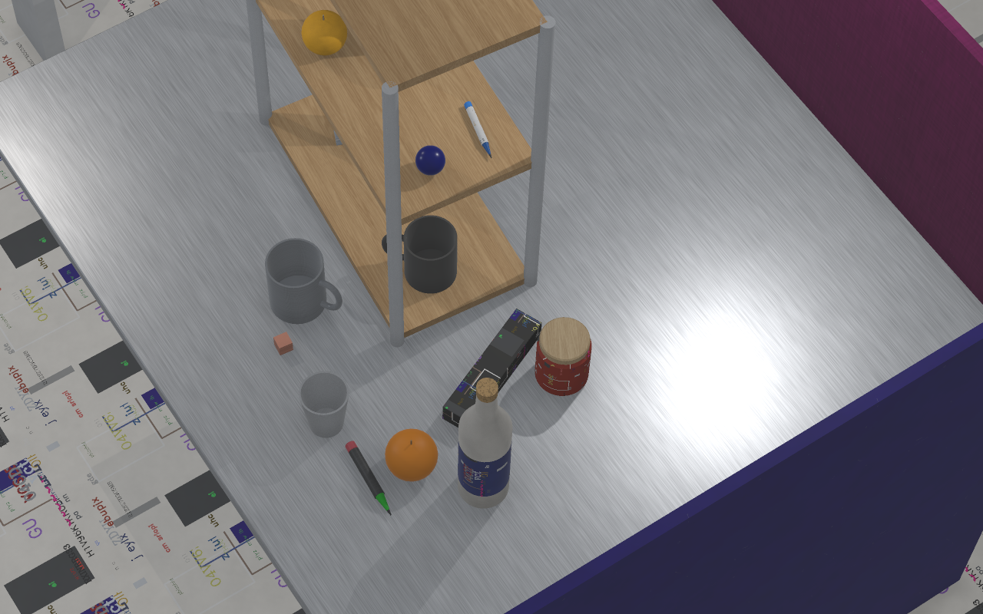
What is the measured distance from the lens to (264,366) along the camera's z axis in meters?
3.514

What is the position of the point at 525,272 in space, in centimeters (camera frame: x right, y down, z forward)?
(5.3, -5.4, 356.5)

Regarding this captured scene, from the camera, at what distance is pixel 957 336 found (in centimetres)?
356.7

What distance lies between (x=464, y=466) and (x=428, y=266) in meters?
0.349

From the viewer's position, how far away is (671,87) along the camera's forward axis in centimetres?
379.8

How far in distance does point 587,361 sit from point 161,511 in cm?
113.3

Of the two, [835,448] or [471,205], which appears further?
[471,205]

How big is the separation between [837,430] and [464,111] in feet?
2.346

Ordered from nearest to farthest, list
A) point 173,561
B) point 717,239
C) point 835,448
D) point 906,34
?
point 835,448
point 906,34
point 717,239
point 173,561

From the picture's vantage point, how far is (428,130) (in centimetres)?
333.5

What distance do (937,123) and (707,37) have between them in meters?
0.533

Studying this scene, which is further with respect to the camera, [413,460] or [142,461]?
[142,461]

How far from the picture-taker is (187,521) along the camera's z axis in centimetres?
423.4

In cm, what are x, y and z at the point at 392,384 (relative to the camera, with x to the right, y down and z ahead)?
(-15.0, 11.8, 350.3)

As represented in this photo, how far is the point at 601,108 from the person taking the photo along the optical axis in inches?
148.56

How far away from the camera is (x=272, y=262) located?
138.59 inches

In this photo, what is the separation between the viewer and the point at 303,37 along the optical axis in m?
3.370
